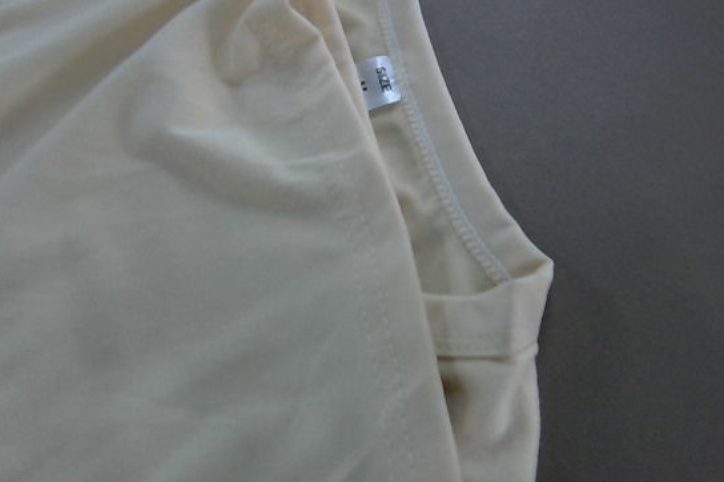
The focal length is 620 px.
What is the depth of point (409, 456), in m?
0.164
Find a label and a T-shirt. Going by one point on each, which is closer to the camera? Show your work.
Label: pixel (379, 88), depth ≈ 21.2 cm
T-shirt: pixel (256, 288), depth ≈ 18.7 cm
Depths: 18.7 < 21.2
Closer: T-shirt
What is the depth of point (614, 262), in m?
0.178
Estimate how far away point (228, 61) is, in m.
0.219
